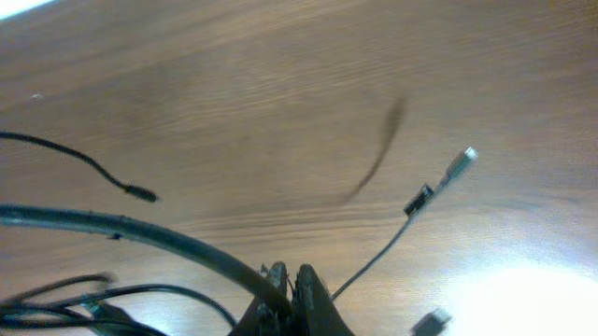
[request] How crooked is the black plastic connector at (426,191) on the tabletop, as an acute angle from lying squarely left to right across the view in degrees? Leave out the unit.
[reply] 51
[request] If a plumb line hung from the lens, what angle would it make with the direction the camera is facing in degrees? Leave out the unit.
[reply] 13
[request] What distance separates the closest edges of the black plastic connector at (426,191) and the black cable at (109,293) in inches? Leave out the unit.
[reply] 11
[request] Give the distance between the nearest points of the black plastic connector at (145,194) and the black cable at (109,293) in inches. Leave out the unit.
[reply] 5
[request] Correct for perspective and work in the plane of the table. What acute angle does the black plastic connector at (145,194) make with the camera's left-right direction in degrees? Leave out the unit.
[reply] 19
